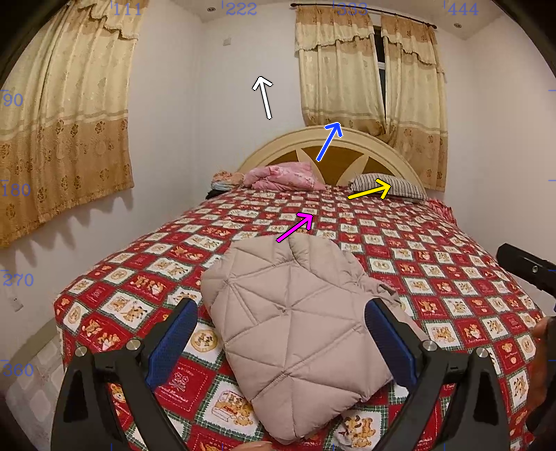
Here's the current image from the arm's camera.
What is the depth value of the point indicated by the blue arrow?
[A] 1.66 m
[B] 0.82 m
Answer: [A]
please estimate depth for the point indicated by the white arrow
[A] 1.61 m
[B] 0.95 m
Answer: [A]
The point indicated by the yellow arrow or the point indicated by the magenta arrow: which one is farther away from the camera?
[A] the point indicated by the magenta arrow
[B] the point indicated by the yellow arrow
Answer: [B]
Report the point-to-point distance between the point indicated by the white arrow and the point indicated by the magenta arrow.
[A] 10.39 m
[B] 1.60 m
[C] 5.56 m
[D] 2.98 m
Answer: [B]
